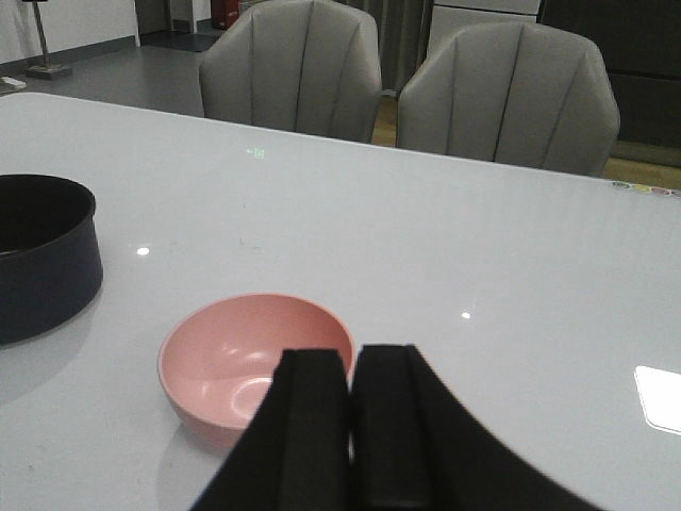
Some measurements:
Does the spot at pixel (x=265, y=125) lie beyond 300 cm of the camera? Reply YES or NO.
NO.
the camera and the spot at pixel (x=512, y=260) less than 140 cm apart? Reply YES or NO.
YES.
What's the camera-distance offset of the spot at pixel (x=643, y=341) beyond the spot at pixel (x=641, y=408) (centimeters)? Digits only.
7.4
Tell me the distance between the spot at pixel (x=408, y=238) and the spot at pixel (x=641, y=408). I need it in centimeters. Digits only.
29.8
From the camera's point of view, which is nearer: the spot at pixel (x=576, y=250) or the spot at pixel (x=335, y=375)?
spot at pixel (x=335, y=375)
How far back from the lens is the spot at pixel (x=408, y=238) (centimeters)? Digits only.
63.4
